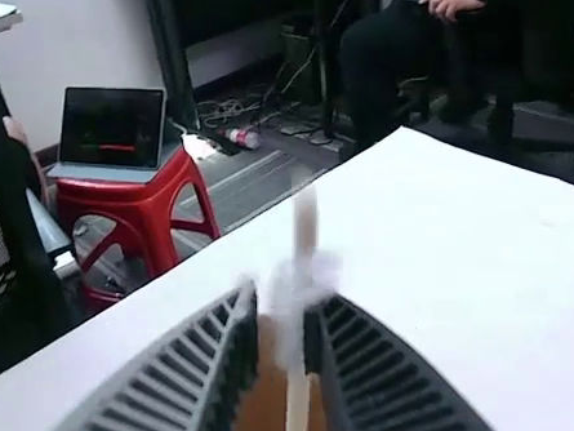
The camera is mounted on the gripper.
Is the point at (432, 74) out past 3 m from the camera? Nope
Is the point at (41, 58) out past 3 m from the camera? Nope
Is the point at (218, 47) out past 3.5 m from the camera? Nope
